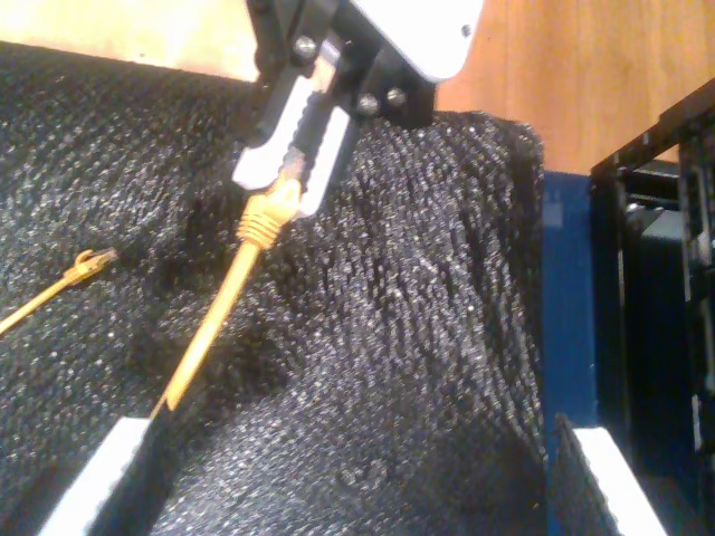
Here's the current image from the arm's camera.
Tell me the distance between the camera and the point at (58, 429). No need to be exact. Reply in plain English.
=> The point at (58, 429) sits about 484 mm away.
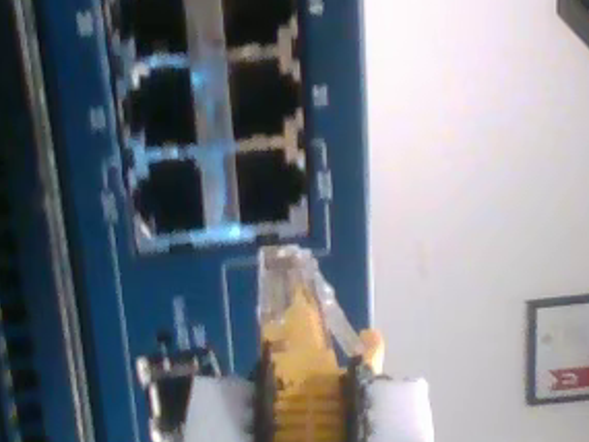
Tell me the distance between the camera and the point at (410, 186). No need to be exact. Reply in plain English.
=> The point at (410, 186) sits about 3376 mm away.
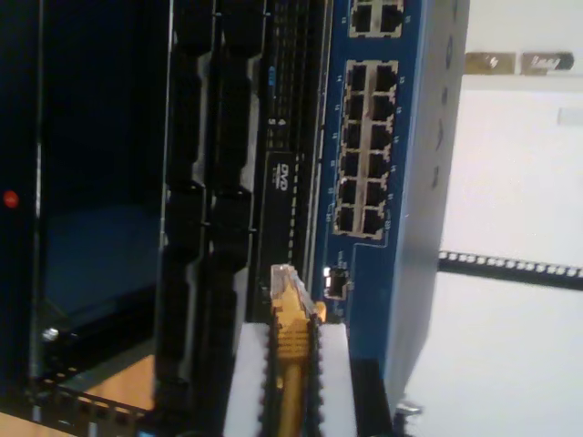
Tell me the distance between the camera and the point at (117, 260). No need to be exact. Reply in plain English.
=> The point at (117, 260) sits about 485 mm away.
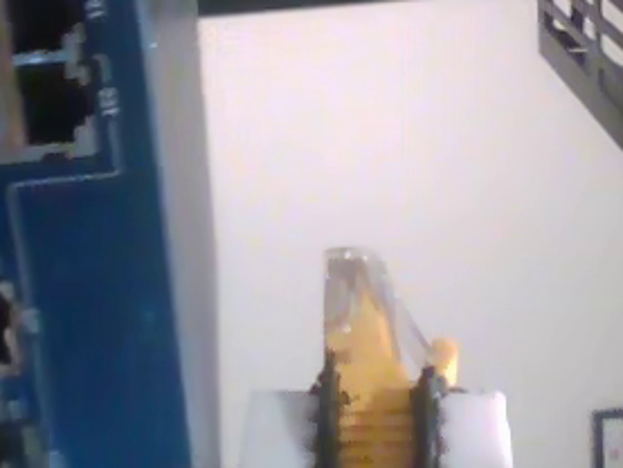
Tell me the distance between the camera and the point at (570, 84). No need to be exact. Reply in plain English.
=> The point at (570, 84) sits about 595 mm away.
